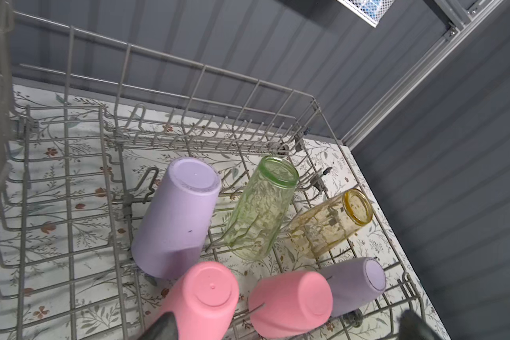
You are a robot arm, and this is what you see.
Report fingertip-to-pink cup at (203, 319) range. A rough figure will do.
7in.

